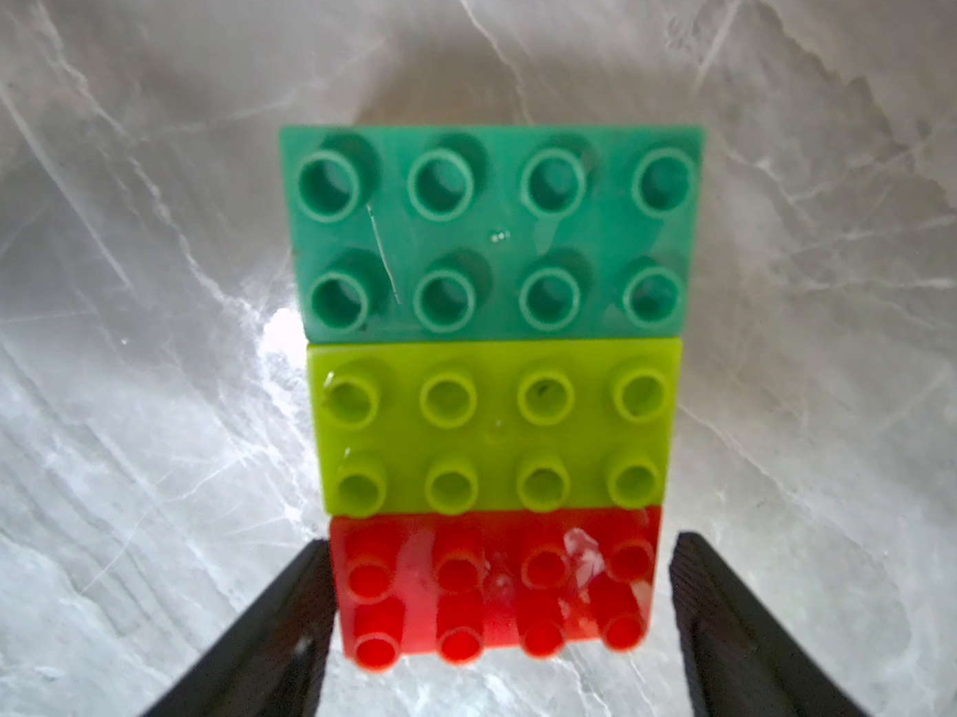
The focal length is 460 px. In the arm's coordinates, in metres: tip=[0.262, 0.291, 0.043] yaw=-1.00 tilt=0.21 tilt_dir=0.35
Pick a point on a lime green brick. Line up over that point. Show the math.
Lime green brick: pixel (451, 426)
Where the gripper would land: (494, 566)
Offset right in the picture ≈ -0.008 m
Offset up in the picture ≈ 0.036 m
Picture right, in the arm's axes = (cos(yaw), sin(yaw)) = (cos(-1.00), sin(-1.00)) = (0.540, -0.841)
Picture up, in the arm's axes = (-sin(yaw), cos(yaw)) = (0.841, 0.540)
Move = offset right × picture right + offset up × picture up = -0.008 × (0.540, -0.841) + 0.036 × (0.841, 0.540) = (0.026, 0.026) m
New position = tip + move = (0.262, 0.291) + (0.026, 0.026) = (0.288, 0.317) m
Distance to move = √(0.026² + 0.026²) = 0.037 m
Lined up before the move (within 0.02 m)? 0.037 ≥ 0.02, so no
